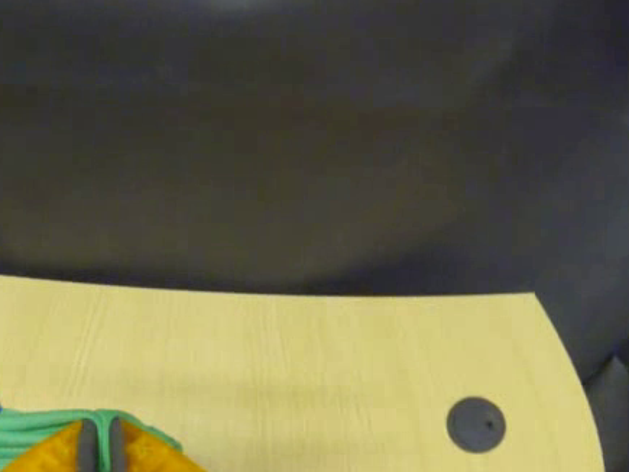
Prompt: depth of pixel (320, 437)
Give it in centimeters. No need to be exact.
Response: Estimated at 27 cm.

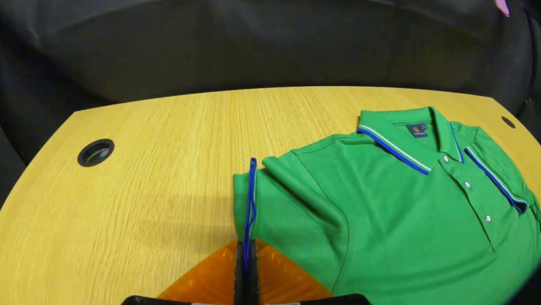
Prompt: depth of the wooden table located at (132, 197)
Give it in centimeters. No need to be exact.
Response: Estimated at 17 cm.

